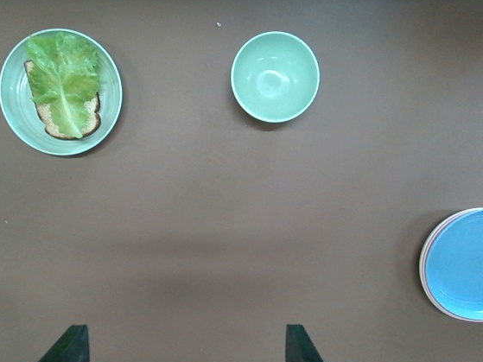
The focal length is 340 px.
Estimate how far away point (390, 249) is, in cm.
58.3
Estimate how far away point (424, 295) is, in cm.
58.9
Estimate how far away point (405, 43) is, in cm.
54.7
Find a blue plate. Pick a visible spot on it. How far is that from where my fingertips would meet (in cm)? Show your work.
Where the fingertips would meet: pixel (188, 332), depth: about 16.4 cm
Blue plate: pixel (451, 263), depth: about 56.8 cm
Forward = object depth - fingertip depth = 56.8 - 16.4 = 40.4 cm
Right of the fingertips: about 42.5 cm
Down from the fingertips: about 3.6 cm
Total distance = sqrt(forward^2 + right^2 + down^2) = sqrt(40.4^2 + 42.5^2 + 3.6^2) = 58.7 cm
